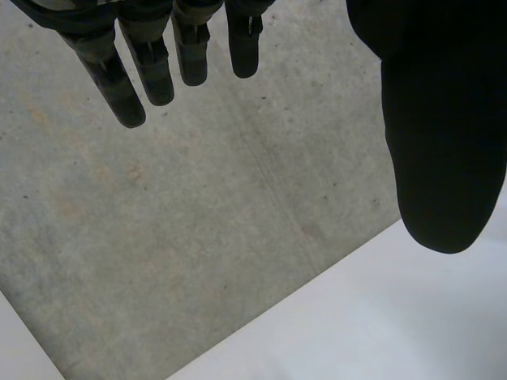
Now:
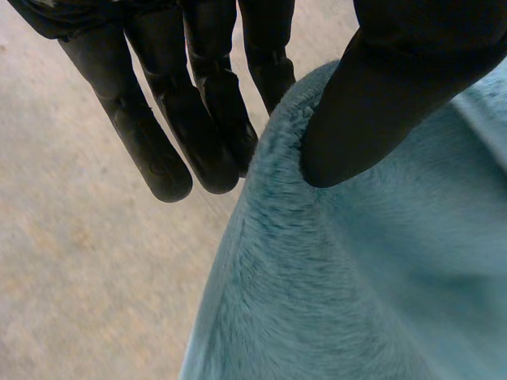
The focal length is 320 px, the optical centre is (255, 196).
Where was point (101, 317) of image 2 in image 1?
[145, 252]
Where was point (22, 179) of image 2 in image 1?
[88, 110]
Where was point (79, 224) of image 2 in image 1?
[135, 163]
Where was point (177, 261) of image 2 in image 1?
[220, 213]
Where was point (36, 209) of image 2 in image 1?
[98, 141]
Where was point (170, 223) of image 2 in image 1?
[219, 176]
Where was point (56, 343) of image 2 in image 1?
[102, 268]
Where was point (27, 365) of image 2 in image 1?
[76, 282]
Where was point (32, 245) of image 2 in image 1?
[90, 175]
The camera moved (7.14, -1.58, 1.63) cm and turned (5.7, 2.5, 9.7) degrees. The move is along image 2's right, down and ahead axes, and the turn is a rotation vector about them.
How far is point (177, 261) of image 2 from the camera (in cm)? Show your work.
In image 1: (220, 213)
Lens distortion: small
Without the rotation = (220, 213) rotated by (-5.7, -2.5, -9.7) degrees = (212, 252)
Shift in x = 212 - 177 = 35 px
Pixels from centre = 212 - 255 = -43 px
Depth = (focal length * move right - pixels from centre * move ahead) / shift = (320 * 7.14 - (-43) * 1.63) / 35 = (2284.8 - (-70.09)) / 35 = 2354.89 / 35 = 67.3 cm
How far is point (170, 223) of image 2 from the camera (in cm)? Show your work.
In image 1: (219, 176)
Lens distortion: small
Without the rotation = (219, 176) rotated by (-5.7, -2.5, -9.7) degrees = (205, 215)
Shift in x = 205 - 170 = 35 px
Pixels from centre = 205 - 255 = -50 px
Depth = (focal length * move right - pixels from centre * move ahead) / shift = (320 * 7.14 - (-50) * 1.63) / 35 = (2284.8 - (-81.5)) / 35 = 2366.3 / 35 = 67.6 cm
